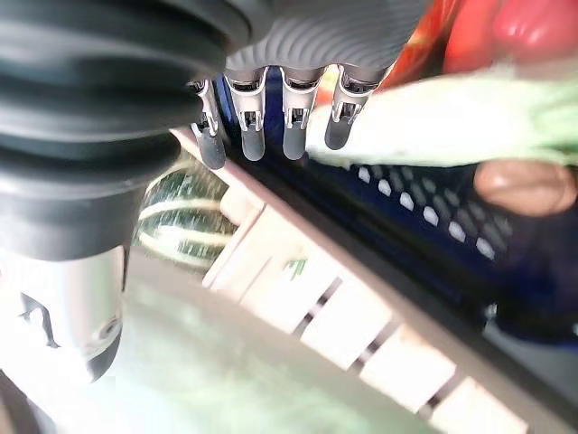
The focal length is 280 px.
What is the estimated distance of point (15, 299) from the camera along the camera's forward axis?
60 millimetres

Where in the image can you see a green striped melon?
(181, 216)

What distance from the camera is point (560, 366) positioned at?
0.219m

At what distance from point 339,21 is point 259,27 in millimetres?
20

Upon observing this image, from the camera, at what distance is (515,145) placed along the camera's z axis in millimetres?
243

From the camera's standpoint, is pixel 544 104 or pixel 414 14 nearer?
pixel 414 14

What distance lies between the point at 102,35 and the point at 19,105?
15mm

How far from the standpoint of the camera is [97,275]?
6.3 cm

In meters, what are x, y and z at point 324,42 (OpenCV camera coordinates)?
(0.012, -0.047, 0.071)

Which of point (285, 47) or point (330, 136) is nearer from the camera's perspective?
point (285, 47)

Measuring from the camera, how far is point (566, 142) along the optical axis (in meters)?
0.228

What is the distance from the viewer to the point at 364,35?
2.80 inches

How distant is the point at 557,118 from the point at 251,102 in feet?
0.826

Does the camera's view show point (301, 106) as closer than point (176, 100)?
No

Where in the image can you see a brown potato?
(524,185)

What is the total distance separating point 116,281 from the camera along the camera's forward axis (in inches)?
2.73

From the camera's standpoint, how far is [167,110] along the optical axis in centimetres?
5.1

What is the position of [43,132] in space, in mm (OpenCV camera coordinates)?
(-33, -14, 41)
